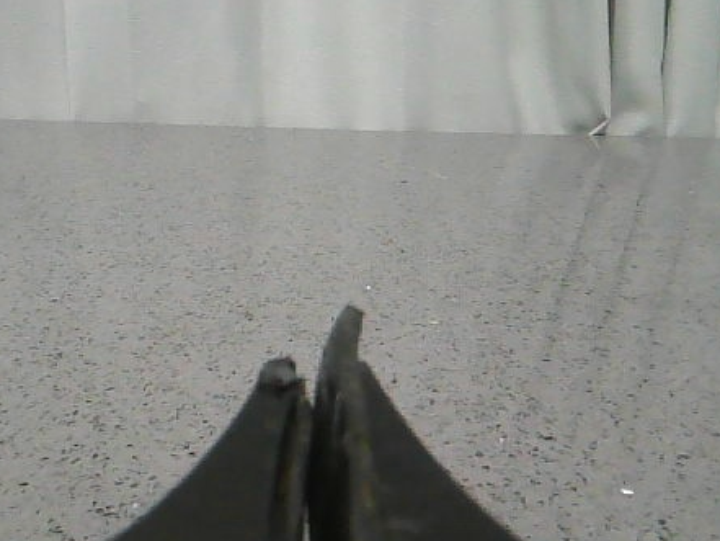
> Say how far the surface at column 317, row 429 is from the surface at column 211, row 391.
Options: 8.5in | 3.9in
8.5in
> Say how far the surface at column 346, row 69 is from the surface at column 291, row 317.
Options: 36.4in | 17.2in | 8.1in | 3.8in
17.2in
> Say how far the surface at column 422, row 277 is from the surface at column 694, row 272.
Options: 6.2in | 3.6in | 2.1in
6.2in
